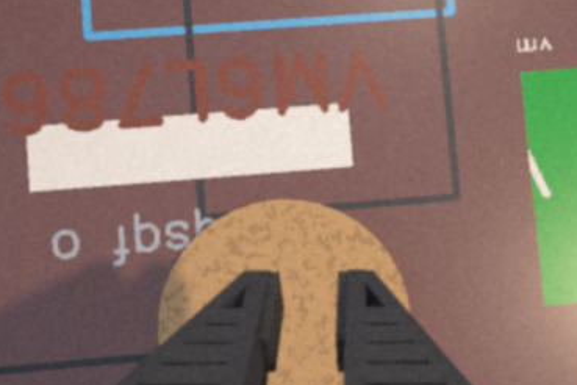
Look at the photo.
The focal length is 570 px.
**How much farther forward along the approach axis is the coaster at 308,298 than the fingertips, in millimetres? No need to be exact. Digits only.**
60

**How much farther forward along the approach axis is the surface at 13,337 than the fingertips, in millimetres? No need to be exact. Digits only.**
52

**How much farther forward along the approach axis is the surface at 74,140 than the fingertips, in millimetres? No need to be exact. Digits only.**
101

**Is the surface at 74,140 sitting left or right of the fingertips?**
left

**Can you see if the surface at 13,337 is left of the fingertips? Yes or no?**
yes

